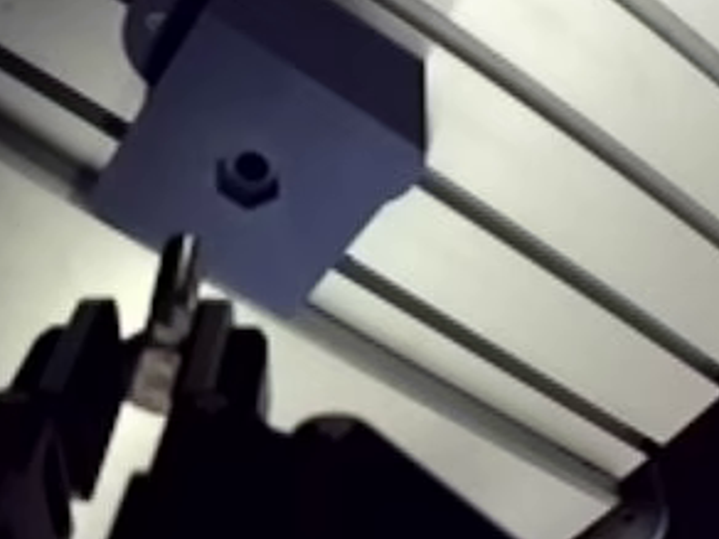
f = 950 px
<question>Out of pixel (402, 131) and pixel (102, 225), which one is the farther away?</question>
<answer>Farther: pixel (102, 225)</answer>
<question>How far away from the viewer does pixel (25, 535) sit?</question>
<answer>11.4 cm or so.</answer>
<question>what depth is pixel (353, 318) at</question>
<answer>I'd estimate 38.7 cm.</answer>
